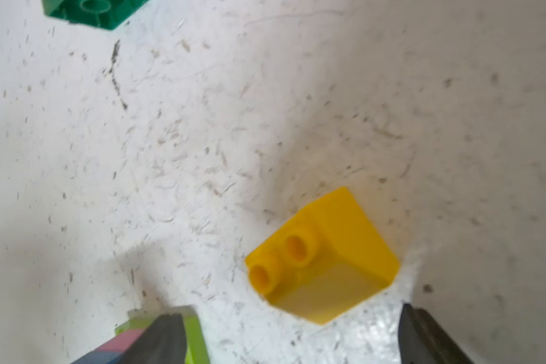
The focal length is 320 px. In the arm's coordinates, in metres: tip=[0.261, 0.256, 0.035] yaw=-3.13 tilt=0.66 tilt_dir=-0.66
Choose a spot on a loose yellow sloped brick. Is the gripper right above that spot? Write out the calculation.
Loose yellow sloped brick: at (324, 257)
Spot straight below the gripper: (303, 317)
Gap right in the image ~ 0.010 m
Gap up in the image ~ 0.023 m
Image right, in the arm's axes = (cos(yaw), sin(yaw)) = (cos(-3.13), sin(-3.13)) = (-1.000, -0.012)
Image up, in the arm's axes = (-sin(yaw), cos(yaw)) = (0.012, -1.000)
Move = gap right * image right + gap up * image up = 0.010 * (-1.000, -0.012) + 0.023 * (0.012, -1.000) = (-0.010, -0.023) m
Goal = tip + move = (0.261, 0.256) + (-0.010, -0.023) = (0.251, 0.233) m
Length of the move = sqrt((-0.010)**2 + (-0.023)**2) = 0.025 m
Lined up (within 0.02 m)? 0.025 >= 0.02, so no
